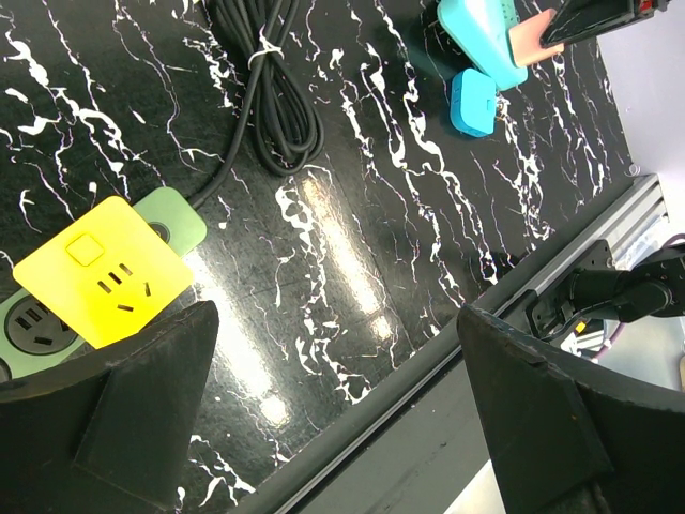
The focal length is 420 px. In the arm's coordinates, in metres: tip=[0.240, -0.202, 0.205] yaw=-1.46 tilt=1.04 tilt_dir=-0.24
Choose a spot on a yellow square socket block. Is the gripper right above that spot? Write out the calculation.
Yellow square socket block: at (105, 273)
Going straight down, the gripper lands at: (208, 301)
Error right in the image ≈ -0.072 m
Error up in the image ≈ 0.016 m
Image right, in the arm's axes = (cos(yaw), sin(yaw)) = (cos(-1.46), sin(-1.46)) = (0.111, -0.994)
Image up, in the arm's axes = (-sin(yaw), cos(yaw)) = (0.994, 0.111)
Move = error right * image right + error up * image up = -0.072 * (0.111, -0.994) + 0.016 * (0.994, 0.111) = (0.008, 0.073) m
Target = tip + move = (0.240, -0.202) + (0.008, 0.073) = (0.248, -0.129) m
Length of the move = sqrt(0.008^2 + 0.073^2) = 0.073 m
Lined up (within 0.02 m)? 0.073 >= 0.02, so no
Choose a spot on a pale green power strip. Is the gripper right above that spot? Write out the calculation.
Pale green power strip: at (165, 209)
Going straight down, the gripper lands at: (208, 301)
Error right in the image ≈ -0.037 m
Error up in the image ≈ 0.062 m
Image right, in the arm's axes = (cos(yaw), sin(yaw)) = (cos(-1.46), sin(-1.46)) = (0.111, -0.994)
Image up, in the arm's axes = (-sin(yaw), cos(yaw)) = (0.994, 0.111)
Move = error right * image right + error up * image up = -0.037 * (0.111, -0.994) + 0.062 * (0.994, 0.111) = (0.058, 0.044) m
Target = tip + move = (0.240, -0.202) + (0.058, 0.044) = (0.298, -0.158) m
Length of the move = sqrt(0.058^2 + 0.044^2) = 0.073 m
Lined up (within 0.02 m)? 0.073 >= 0.02, so no
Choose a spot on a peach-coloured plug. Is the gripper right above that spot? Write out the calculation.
Peach-coloured plug: at (524, 36)
Going straight down, the gripper lands at: (208, 301)
Error right in the image ≈ 0.293 m
Error up in the image ≈ 0.277 m
Image right, in the arm's axes = (cos(yaw), sin(yaw)) = (cos(-1.46), sin(-1.46)) = (0.111, -0.994)
Image up, in the arm's axes = (-sin(yaw), cos(yaw)) = (0.994, 0.111)
Move = error right * image right + error up * image up = 0.293 * (0.111, -0.994) + 0.277 * (0.994, 0.111) = (0.308, -0.260) m
Target = tip + move = (0.240, -0.202) + (0.308, -0.260) = (0.548, -0.462) m
Length of the move = sqrt(0.308^2 + (-0.260)^2) = 0.403 m
Lined up (within 0.02 m)? 0.403 >= 0.02, so no
